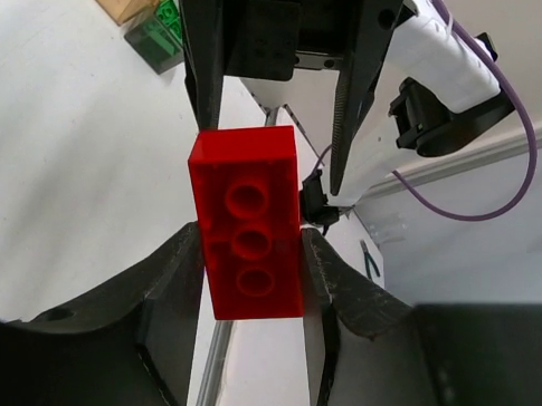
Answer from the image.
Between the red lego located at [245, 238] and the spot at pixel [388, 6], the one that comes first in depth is the red lego located at [245, 238].
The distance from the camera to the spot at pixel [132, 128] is 55.6 cm.
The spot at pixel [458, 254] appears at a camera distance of 136.6 cm.
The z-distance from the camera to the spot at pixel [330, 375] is 7.3 cm.
